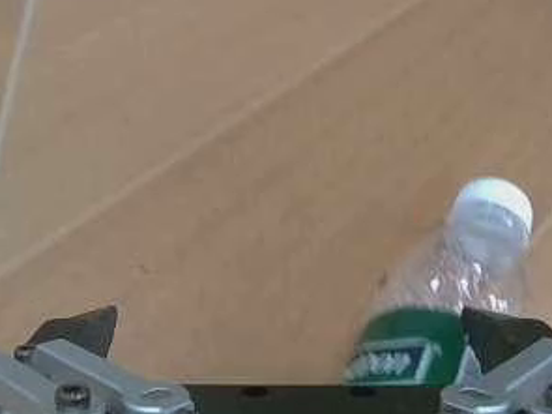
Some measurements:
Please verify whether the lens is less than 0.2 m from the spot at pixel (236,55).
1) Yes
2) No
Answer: 2) No
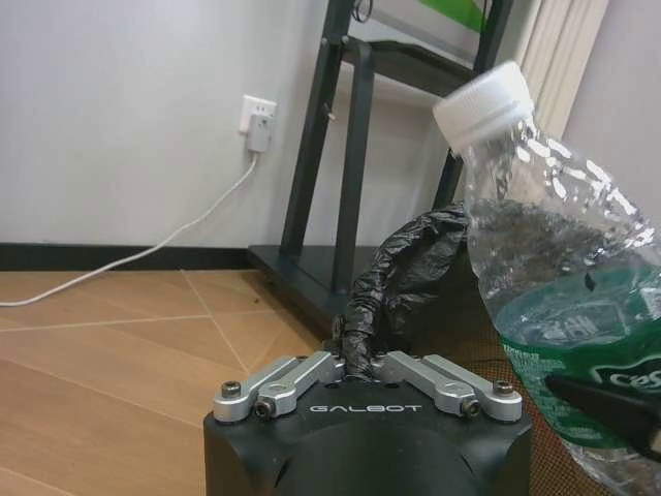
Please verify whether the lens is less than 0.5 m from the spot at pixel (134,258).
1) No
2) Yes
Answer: 1) No
